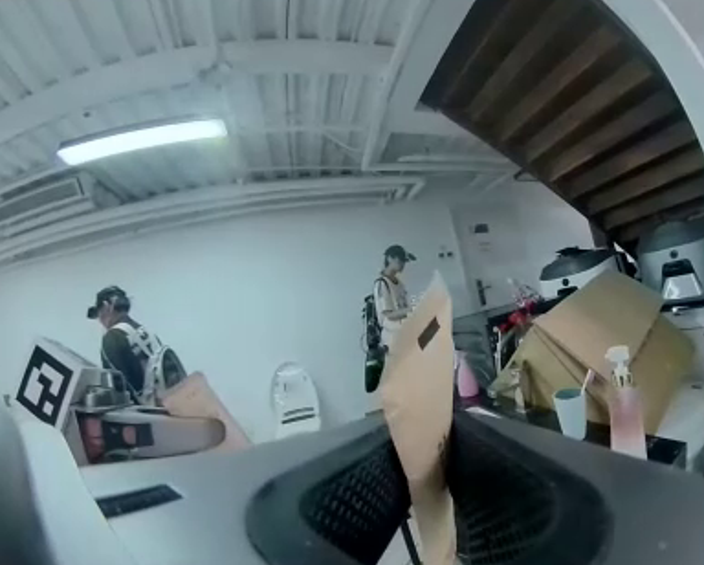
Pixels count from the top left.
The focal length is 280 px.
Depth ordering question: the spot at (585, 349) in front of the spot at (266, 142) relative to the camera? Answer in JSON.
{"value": true}
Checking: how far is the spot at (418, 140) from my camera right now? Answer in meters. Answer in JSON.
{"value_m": 2.5}
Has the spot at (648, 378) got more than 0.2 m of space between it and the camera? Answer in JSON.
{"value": true}
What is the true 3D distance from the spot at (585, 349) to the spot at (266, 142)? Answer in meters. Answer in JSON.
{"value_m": 2.7}
